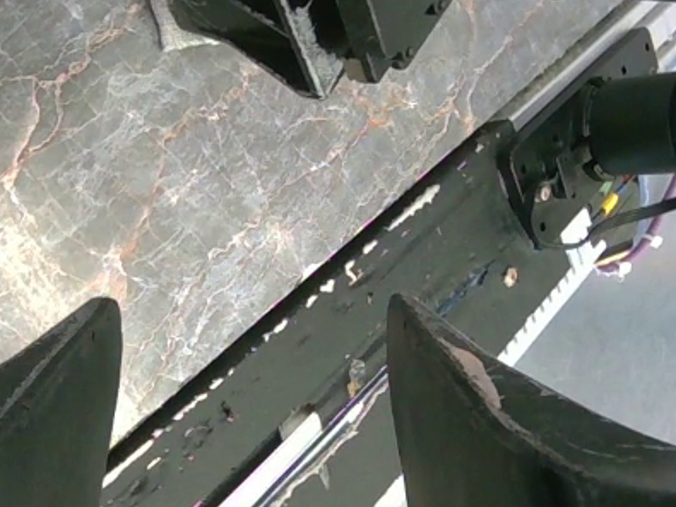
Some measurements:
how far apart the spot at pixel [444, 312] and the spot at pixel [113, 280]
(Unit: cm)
roughly 19.7 cm
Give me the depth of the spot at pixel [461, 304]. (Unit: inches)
roughly 16.7 in
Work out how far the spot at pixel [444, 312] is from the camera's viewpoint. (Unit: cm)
roughly 41.5 cm
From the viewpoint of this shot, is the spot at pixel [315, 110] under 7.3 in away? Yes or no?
no
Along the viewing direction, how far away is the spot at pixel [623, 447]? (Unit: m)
roughly 0.079 m
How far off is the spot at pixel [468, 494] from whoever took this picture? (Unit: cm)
roughly 9.3 cm
